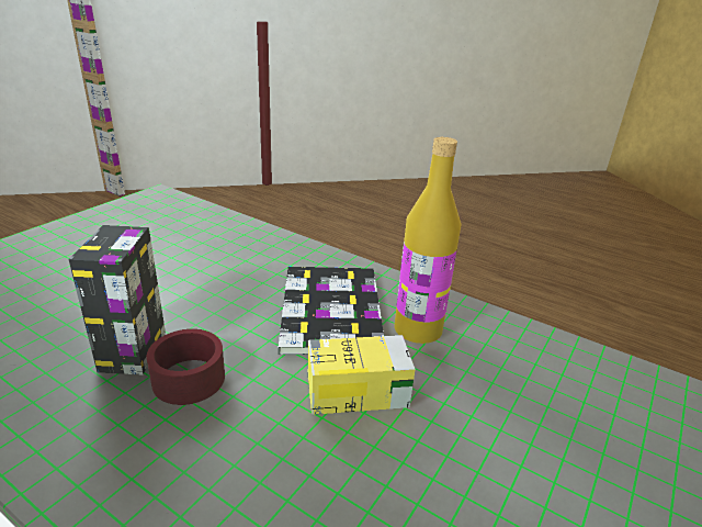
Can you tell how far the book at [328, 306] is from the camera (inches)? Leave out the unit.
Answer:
32.8
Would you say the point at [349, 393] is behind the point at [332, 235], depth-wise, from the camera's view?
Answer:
No.
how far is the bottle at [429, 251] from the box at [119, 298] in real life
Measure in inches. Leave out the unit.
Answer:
15.8
